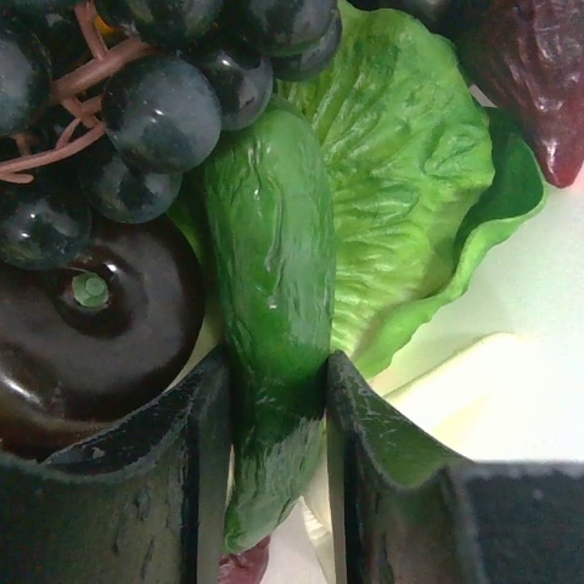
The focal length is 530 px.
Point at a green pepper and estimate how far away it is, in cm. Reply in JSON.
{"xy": [270, 243], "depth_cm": 11.4}
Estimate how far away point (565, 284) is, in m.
0.15
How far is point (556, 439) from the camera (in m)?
0.14
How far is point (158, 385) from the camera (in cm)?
12.1
